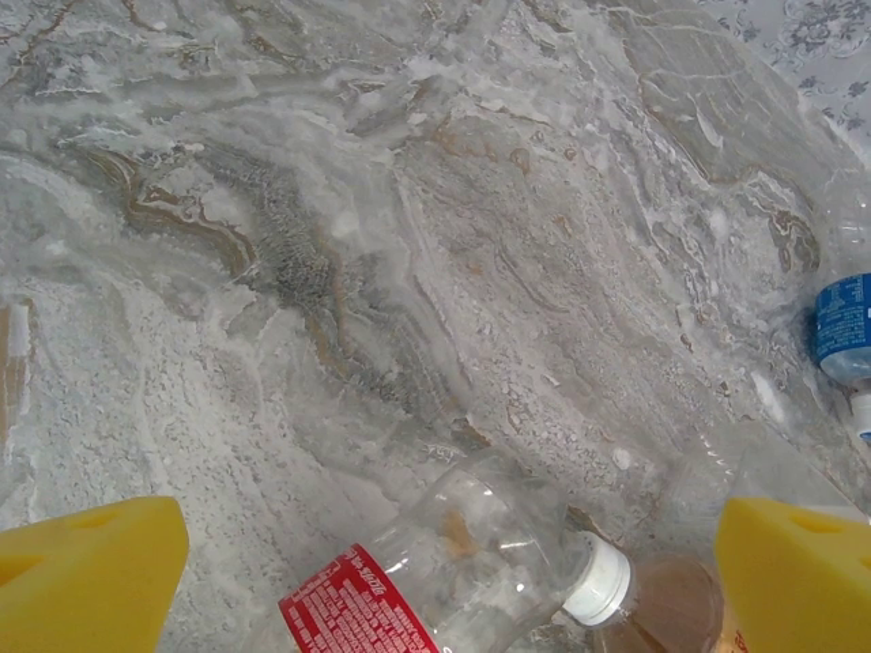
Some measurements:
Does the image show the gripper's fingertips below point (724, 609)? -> No.
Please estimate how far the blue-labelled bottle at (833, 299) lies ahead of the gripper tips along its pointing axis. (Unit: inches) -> 8.8 inches more.
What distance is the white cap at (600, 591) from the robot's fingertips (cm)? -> About 13.2 centimeters straight-line.
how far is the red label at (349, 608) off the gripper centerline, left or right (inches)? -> My estimate is 1.2 inches to the left.
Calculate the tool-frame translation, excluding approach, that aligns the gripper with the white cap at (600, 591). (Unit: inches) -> Aligning the claw with the white cap at (600, 591) in the gripper's frame takes 2.2 inches to the right and 3.9 inches down.
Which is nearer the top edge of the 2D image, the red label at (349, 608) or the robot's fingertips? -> The robot's fingertips are closer to the top edge than the red label at (349, 608).
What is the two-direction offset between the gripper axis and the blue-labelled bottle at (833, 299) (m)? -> Move the gripper 0.229 meters to the right and 0.049 meters down.
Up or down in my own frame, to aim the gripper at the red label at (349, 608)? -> In the gripper's own frame, pointing straight at the red label at (349, 608) requires the gripper to move down.
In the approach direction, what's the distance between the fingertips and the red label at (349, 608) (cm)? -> 3.8 centimeters more.
